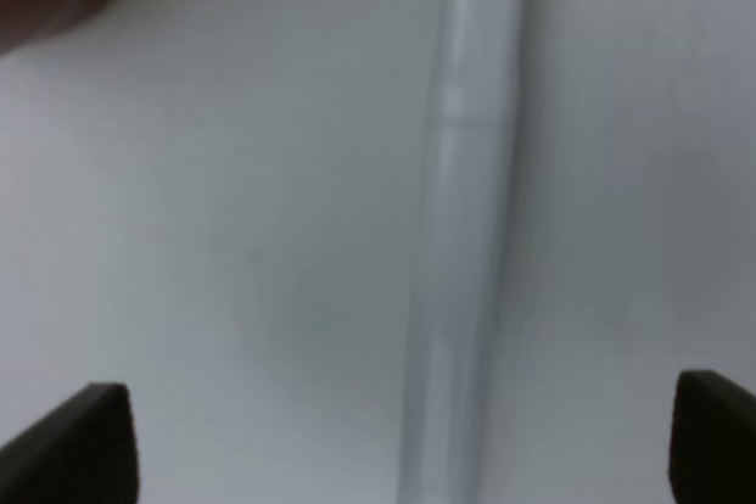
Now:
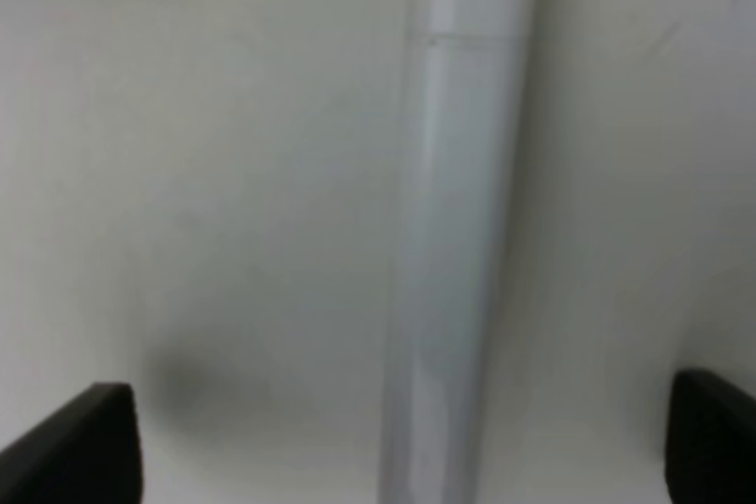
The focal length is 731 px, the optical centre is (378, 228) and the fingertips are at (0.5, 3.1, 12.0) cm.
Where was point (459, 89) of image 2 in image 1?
[464, 157]
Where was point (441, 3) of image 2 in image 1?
[451, 95]
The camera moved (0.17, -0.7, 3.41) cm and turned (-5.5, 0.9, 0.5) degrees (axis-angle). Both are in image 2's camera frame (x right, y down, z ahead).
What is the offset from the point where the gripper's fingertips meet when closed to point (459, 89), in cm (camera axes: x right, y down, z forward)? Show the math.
In image 1: (464, 157)
Lens distortion: small, but the shift is too small to rely on once the turn is undone
Estimated depth ≈ 10.5 cm
Right of the camera = (x − centre x) × depth ÷ focal length = (459 − 378) × 10.5 ÷ 731 = 1.2 cm
Down from the camera = (y − centre y) × depth ÷ focal length = (89 − 228) × 10.5 ÷ 731 = -2.0 cm
From the fingertips = (right, down, depth) − fingertips = (1.2, -2.0, 10.5) − (0.5, 3.1, 12.0) = (0.7, -5.1, -1.5) cm
If I closed now, would that point be between the fingertips? no
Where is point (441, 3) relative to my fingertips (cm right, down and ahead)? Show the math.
In image 1: (451, 95)
Lens distortion: small
Corrected for the turn = (451, 95) rotated by (5.5, -0.9, -0.5) degrees = (439, 21)
Disparity in y = 21 − 3 = 18 px
Pixels from centre = 21 − 228 = -207 px
Depth = (focal length × move down − pixels from centre × move ahead) ÷ disparity = (731 × (-0.7) − (-207) × 3.41) ÷ 18 = (-511.7 − (-705.87)) ÷ 18 = 194.17 ÷ 18 = 10.8 cm
Right of the camera = (x − centre x) × depth ÷ focal length = (441 − 378) × 10.8 ÷ 731 = 0.9 cm
Down from the camera = (y − centre y) × depth ÷ focal length = (3 − 228) × 10.8 ÷ 731 = -3.3 cm
From the fingertips = (right, down, depth) − fingertips = (0.9, -3.3, 10.8) − (0.5, 3.1, 12.0) = (0.4, -6.4, -1.2) cm
If I closed now, would that point be between the fingertips? no
